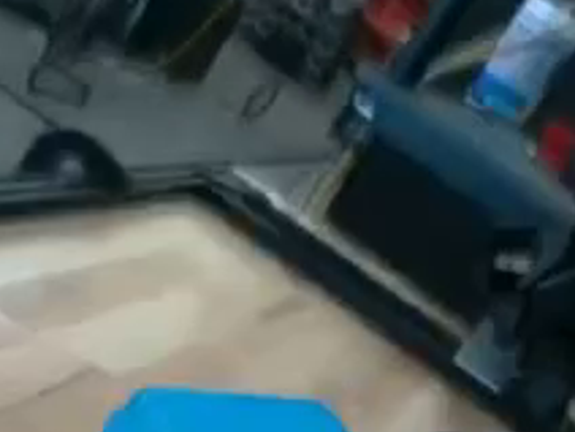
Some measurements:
1. Please identify which of the spot at (459, 47) and the spot at (191, 297) is nearest the camera. Reply in plain English.
The closer one is the spot at (191, 297).
2. Quick one: depth of the spot at (484, 384) (inches)? No need to be exact. Reply in plain English.
Looks like 29 inches.
3. Quick one: the spot at (549, 142) or the spot at (359, 362), which is farther out from the camera? Reply in plain English.
The spot at (549, 142).
